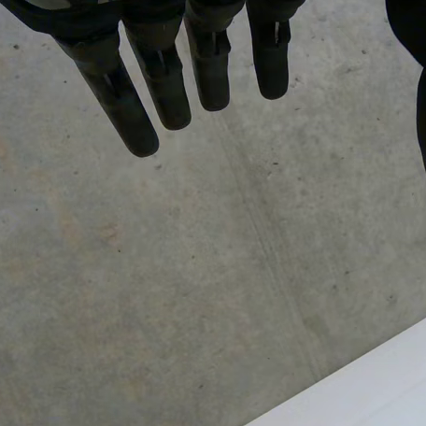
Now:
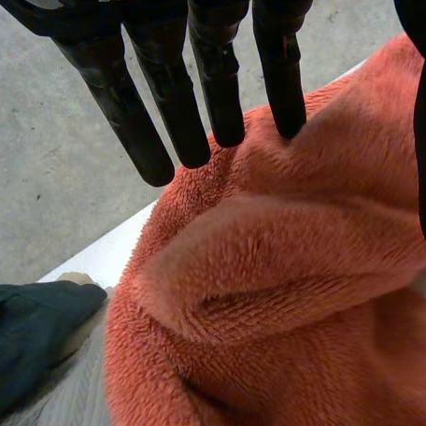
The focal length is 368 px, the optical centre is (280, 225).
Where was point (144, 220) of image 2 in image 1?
out of view
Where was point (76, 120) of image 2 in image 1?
[242, 327]
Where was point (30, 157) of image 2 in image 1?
[204, 353]
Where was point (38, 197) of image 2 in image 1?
[200, 387]
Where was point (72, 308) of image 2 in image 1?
out of view
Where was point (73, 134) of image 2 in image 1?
[238, 338]
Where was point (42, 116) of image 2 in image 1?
[220, 322]
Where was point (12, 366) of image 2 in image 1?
out of view
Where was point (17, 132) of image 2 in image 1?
[200, 333]
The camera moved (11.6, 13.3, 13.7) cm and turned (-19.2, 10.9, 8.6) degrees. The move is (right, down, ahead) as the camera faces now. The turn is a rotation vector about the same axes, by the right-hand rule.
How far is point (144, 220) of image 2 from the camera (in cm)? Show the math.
In image 1: out of view, so can't triangulate
Depth ~ 54.3 cm
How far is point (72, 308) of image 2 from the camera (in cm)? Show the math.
In image 1: out of view, so can't triangulate
Depth ~ 25.7 cm
